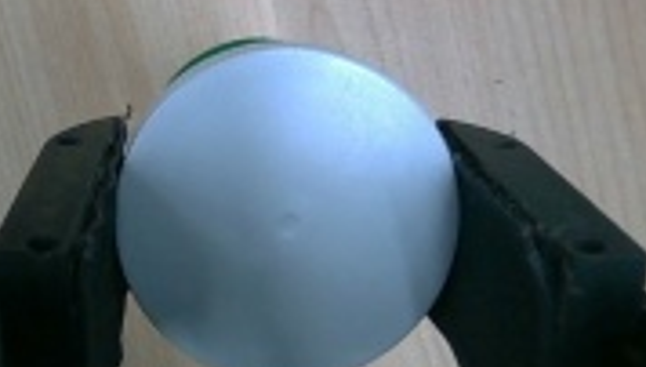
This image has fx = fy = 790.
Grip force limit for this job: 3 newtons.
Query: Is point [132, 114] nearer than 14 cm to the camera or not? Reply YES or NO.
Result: NO
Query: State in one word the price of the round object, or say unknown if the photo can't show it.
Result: Unknown
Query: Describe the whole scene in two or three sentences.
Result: A round, silver-coloured object with a smooth top is held between two black gripper fingers. A sliver of green shows at its upper left edge. Behind it is a light surface with a wood-grain look.
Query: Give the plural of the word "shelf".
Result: Shelves
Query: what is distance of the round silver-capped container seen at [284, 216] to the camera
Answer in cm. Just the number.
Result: 8.6
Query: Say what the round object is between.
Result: Two black gripper fingers
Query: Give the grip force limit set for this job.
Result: 3 newtons
